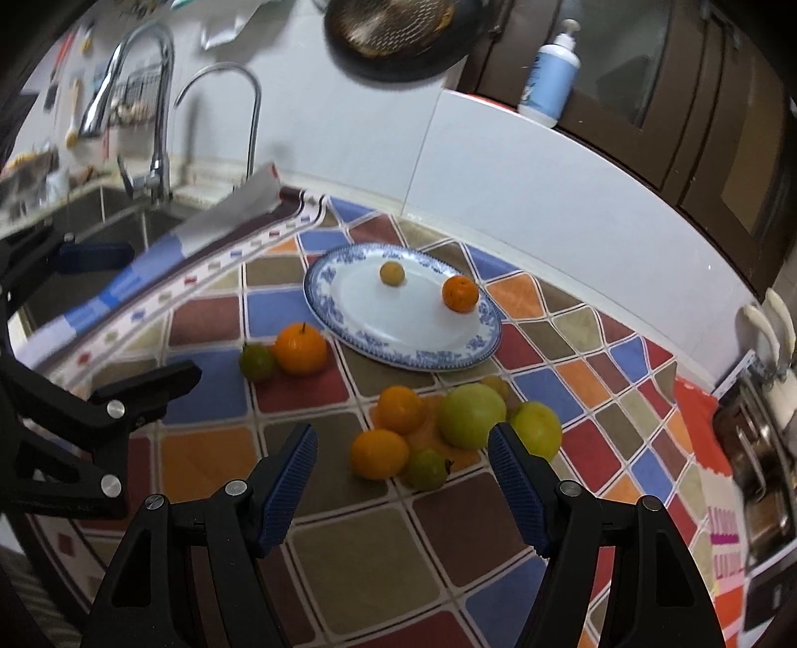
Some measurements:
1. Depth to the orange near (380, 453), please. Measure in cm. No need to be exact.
17 centimeters.
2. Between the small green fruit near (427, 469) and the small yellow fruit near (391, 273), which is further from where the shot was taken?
The small yellow fruit.
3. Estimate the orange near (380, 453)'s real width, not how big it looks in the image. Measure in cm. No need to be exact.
4 centimeters.
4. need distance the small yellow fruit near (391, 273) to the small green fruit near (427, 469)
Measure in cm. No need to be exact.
23 centimeters.
